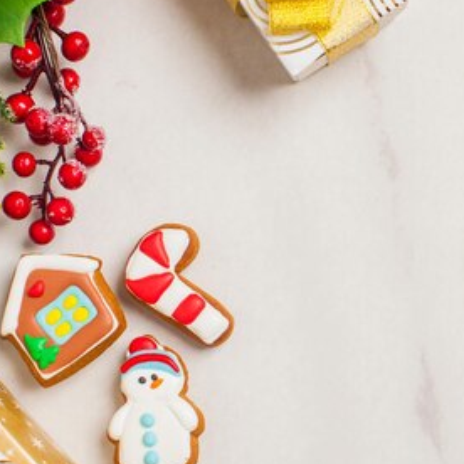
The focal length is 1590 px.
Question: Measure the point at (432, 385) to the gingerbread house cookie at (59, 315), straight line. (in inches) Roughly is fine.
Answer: The distance is about 7 inches.

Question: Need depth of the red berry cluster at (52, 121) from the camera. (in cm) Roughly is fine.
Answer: Its depth is about 69 centimeters.

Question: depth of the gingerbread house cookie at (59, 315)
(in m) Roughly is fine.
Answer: Depth: 0.70 meters.

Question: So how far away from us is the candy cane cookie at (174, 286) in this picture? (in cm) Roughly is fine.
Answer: Approximately 71 centimeters.

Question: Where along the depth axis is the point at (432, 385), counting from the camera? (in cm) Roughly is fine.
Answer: 72 centimeters.

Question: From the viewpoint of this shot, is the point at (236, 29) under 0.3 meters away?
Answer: no

